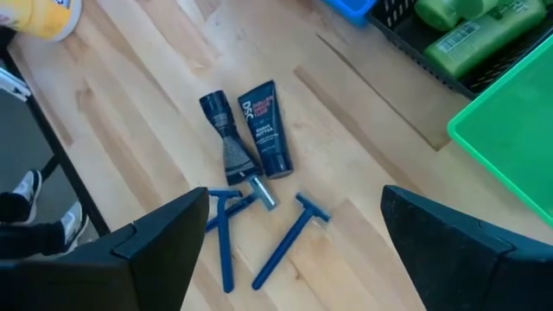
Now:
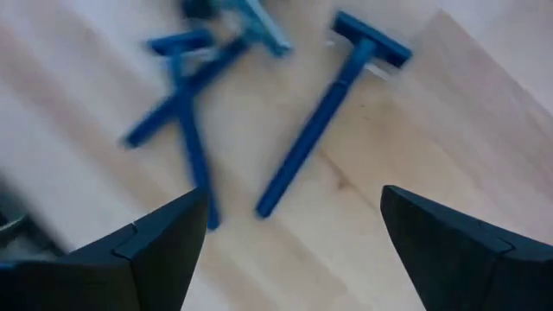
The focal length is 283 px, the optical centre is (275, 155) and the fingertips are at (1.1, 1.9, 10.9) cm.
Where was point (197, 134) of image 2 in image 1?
[228, 237]
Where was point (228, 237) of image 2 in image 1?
[236, 298]
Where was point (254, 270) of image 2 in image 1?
out of view
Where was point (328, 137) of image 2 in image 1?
[293, 250]
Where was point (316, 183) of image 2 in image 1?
[285, 275]
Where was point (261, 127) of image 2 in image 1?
[259, 239]
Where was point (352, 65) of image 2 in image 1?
[304, 217]
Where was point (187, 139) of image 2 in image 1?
[219, 239]
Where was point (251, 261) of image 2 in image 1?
out of view
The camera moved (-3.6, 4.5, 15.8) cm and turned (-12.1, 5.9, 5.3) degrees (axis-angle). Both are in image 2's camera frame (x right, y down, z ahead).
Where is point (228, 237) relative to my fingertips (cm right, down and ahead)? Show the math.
Match in image 1: (236, 298)
Lens distortion: small
Without the rotation = (236, 298) rotated by (12.1, -5.9, -5.3) degrees = (220, 235)
Parallax in x = 220 - 228 = -8 px, too small to triangulate
Estimated depth ≈ 17.9 cm
Right of the camera = (x - centre x) × depth / focal length = (228 - 275) × 17.9 / 283 = -3.0 cm
Down from the camera = (y - centre y) × depth / focal length = (237 - 155) × 17.9 / 283 = 5.2 cm
From the fingertips = (right, down, depth) - fingertips = (-3.0, 5.2, 17.9) - (1.1, 1.9, 10.9) = (-4.1, 3.3, 7.0) cm
If I closed now, would that point be between the fingertips? no
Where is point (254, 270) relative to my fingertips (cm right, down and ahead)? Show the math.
Match in image 1: out of view, so can't triangulate
Estimated depth ≈ 18.0 cm
Right of the camera = (x - centre x) × depth / focal length = (254 - 275) × 18.0 / 283 = -1.3 cm
Down from the camera = (y - centre y) × depth / focal length = (270 - 155) × 18.0 / 283 = 7.3 cm
From the fingertips = (right, down, depth) - fingertips = (-1.3, 7.3, 18.0) - (1.1, 1.9, 10.9) = (-2.4, 5.4, 7.1) cm
If I closed now, would that point be between the fingertips? no
